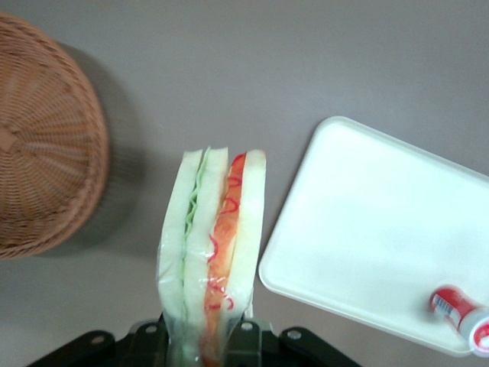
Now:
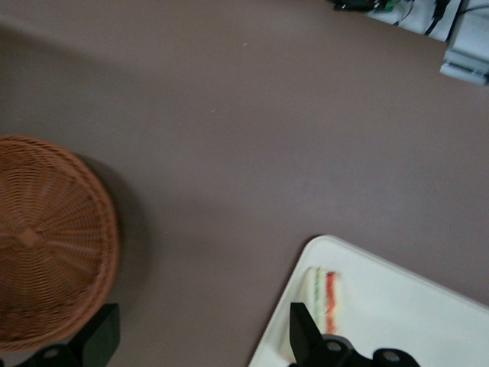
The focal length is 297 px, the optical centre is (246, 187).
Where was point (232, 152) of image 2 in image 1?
[229, 27]
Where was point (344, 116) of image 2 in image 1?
out of view
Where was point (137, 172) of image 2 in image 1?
[119, 57]
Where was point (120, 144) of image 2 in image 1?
[94, 23]
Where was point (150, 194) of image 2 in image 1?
[137, 83]
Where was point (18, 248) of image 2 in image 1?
out of view
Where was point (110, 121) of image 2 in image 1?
out of view
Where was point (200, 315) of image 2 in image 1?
hidden
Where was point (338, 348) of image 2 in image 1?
on the gripper
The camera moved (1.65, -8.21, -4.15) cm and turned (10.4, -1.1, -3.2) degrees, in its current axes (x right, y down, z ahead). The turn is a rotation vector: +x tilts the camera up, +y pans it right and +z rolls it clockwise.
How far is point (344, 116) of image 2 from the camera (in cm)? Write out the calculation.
Match in image 1: out of view, so can't triangulate
Estimated depth ~ 45.3 cm
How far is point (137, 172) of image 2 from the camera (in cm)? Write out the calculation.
Match in image 1: (119, 57)
Lens distortion: small
Corrected for the turn = (119, 57) rotated by (-10.4, 1.1, 3.2) degrees = (139, 112)
Parallax in y = 112 - 172 = -60 px
Pixels from centre = 112 - 187 = -75 px
Depth = (focal length * move down - pixels from centre * move ahead) / parallax = (297 * (-8.21) - (-75) * (-4.15)) / (-60) = (-2438.37 - 311.25) / (-60) = -2749.62 / (-60) = 45.8 cm
